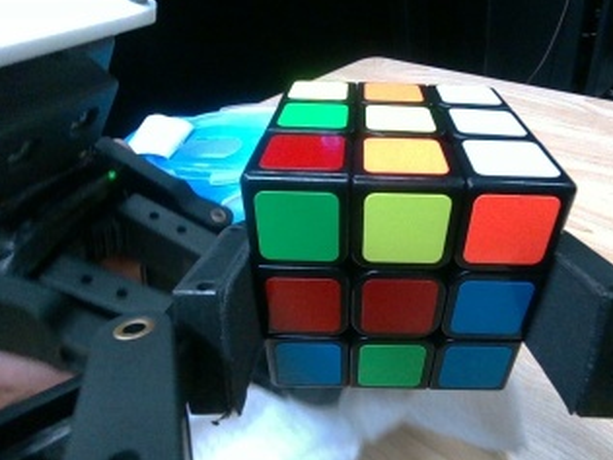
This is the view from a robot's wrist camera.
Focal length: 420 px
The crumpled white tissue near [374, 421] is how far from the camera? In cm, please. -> 18.7 cm.
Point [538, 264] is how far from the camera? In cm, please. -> 7.9 cm.
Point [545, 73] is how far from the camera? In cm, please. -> 133.0 cm.
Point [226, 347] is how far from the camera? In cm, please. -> 7.2 cm.
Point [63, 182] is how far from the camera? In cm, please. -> 12.8 cm.
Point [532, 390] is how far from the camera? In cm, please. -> 18.0 cm.
